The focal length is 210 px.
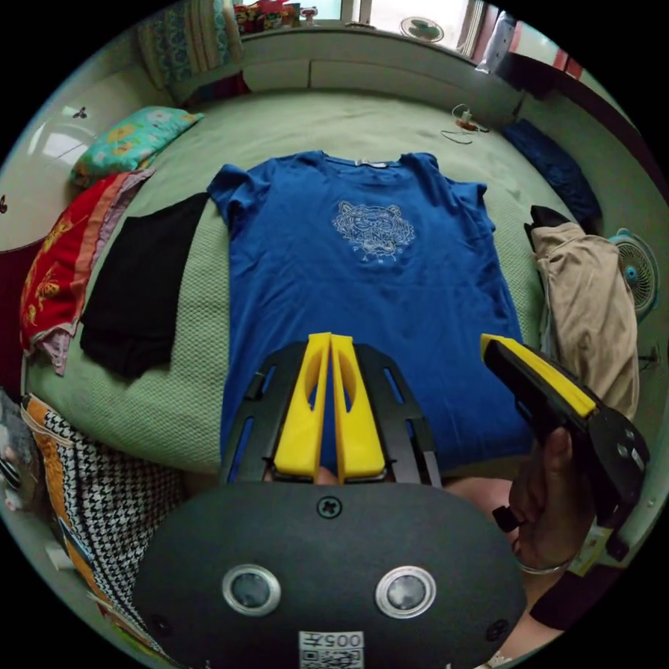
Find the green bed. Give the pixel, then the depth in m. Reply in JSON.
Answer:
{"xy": [188, 388], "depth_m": 0.290}

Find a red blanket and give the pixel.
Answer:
(53, 275)

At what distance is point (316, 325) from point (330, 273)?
93mm

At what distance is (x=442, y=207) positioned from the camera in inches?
15.48

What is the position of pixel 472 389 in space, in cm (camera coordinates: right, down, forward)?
(22.4, 8.6, 28.8)

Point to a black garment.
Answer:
(143, 291)

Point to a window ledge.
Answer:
[330, 33]

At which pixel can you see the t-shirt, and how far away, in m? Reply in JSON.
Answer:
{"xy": [361, 284], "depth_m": 0.337}

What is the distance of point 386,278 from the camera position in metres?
0.341

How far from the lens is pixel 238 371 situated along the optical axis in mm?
297

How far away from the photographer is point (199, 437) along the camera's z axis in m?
0.273

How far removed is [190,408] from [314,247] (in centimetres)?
34.4

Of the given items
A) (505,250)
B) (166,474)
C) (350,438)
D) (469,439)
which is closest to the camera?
(350,438)

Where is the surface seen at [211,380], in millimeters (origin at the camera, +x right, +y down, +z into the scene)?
(-196, 71, 295)

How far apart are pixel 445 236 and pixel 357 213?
7.20 inches

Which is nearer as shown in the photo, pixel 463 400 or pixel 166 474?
pixel 463 400

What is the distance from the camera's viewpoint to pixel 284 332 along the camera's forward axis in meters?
0.313

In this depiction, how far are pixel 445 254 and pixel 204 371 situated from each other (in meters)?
0.476

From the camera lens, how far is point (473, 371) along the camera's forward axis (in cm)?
29.6

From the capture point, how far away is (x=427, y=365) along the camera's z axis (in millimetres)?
301

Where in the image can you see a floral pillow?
(124, 140)

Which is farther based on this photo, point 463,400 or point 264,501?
point 463,400

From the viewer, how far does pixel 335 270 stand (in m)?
0.343
